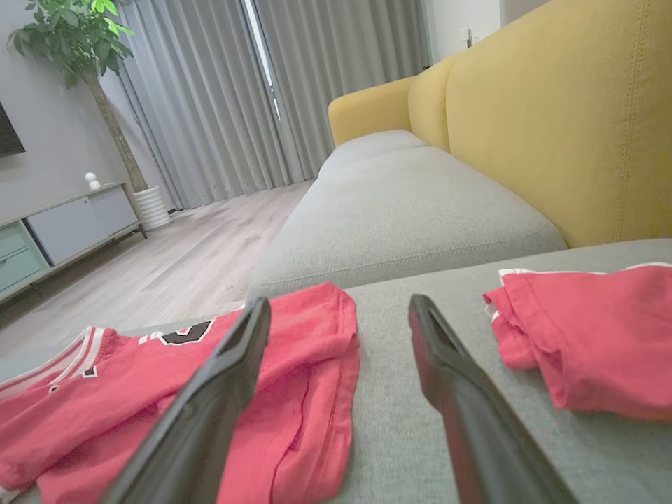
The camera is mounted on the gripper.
From the camera's viewpoint, the closer of pixel <246, 40> and the low cabinet at <5, 248> is the low cabinet at <5, 248>.
From the look of it, pixel <402, 257> is 0.57 metres from the camera.
The distance between the lens and pixel <198, 192> is 3.85 metres.
In this photo, of pixel <460, 106> and pixel <28, 221>, the one closer to the camera is pixel <460, 106>.
In camera coordinates, pixel <621, 264> has a depth of 0.35 metres.
The direct distance between the low cabinet at <5, 248> and pixel <28, 221> works out to 0.21 metres.
Pixel <221, 178> sits 3.80 metres from the camera.
